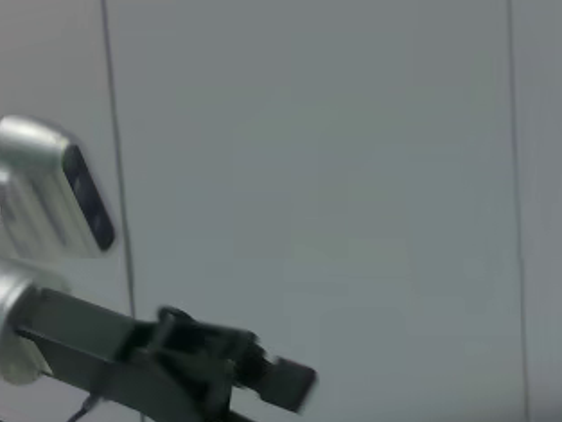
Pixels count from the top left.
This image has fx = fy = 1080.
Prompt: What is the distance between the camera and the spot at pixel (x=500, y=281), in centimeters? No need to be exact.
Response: 104 centimeters

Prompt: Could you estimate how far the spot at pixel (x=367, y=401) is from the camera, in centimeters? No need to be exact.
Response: 98 centimeters

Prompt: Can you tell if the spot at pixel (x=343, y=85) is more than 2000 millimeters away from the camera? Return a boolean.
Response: false

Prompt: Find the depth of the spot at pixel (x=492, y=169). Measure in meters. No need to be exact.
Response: 1.03 meters

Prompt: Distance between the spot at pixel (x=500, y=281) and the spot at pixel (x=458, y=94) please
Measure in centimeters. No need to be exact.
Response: 18 centimeters

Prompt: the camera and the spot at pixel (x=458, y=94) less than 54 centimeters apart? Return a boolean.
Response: false

